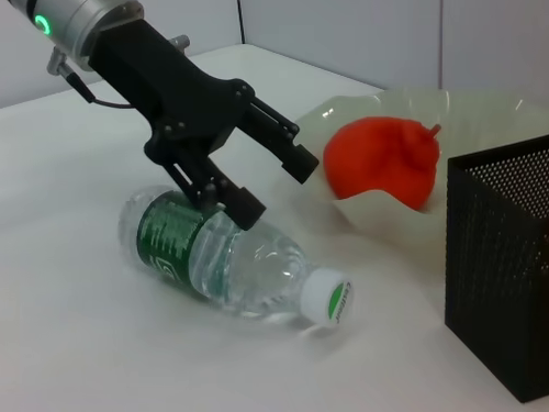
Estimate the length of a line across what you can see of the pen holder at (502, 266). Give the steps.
Physical span ≈ 12.7 cm
Edge pixels: (502, 146), (502, 383)
Span in pixels = 383 - 146 = 237 px
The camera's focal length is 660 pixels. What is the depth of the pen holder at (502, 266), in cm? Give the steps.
Depth = focal length * physical span / span in pixels = 660 * 12.7 / 237 = 35.4 cm
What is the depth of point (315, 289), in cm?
38.8
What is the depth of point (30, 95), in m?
0.931
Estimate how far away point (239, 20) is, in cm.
102.8
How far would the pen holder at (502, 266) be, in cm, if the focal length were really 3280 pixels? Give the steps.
Depth = focal length * physical span / span in pixels = 3280 * 12.7 / 237 = 175.8 cm
